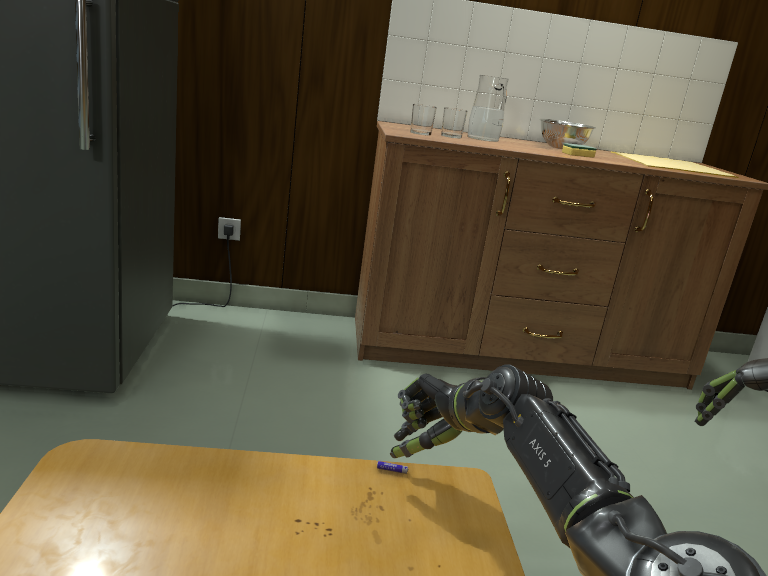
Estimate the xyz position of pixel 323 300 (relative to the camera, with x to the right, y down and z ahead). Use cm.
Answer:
(-24.8, 5.1, 257.8)

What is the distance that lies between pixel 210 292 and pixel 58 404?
0.864 metres

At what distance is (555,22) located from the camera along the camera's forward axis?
227.2 centimetres

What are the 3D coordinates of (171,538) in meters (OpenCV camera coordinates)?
(-0.241, 0.285, 0.715)

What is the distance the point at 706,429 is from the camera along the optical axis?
6.937ft

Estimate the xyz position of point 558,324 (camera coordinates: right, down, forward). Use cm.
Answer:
(62.0, 13.0, 223.4)

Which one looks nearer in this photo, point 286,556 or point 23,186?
point 286,556

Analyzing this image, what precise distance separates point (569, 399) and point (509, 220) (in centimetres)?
66.0

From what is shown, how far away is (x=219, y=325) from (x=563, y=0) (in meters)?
1.727

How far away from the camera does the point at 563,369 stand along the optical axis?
2.336 meters

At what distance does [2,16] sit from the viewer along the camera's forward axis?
141.4 cm

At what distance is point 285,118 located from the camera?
232.9cm

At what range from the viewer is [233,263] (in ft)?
8.231

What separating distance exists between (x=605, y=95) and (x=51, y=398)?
7.027 ft

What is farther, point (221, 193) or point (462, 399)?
point (221, 193)

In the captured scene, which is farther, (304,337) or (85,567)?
(304,337)

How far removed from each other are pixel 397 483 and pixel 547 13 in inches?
77.24

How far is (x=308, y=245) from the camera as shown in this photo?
2.505m

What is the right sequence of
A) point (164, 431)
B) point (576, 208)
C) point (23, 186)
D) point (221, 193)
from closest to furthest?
point (23, 186)
point (164, 431)
point (576, 208)
point (221, 193)

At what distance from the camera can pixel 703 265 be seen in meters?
2.202

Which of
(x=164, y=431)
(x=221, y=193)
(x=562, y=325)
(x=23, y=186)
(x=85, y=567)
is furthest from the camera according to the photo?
(x=221, y=193)

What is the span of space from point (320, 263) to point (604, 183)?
1113mm

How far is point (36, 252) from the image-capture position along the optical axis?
1.605 metres
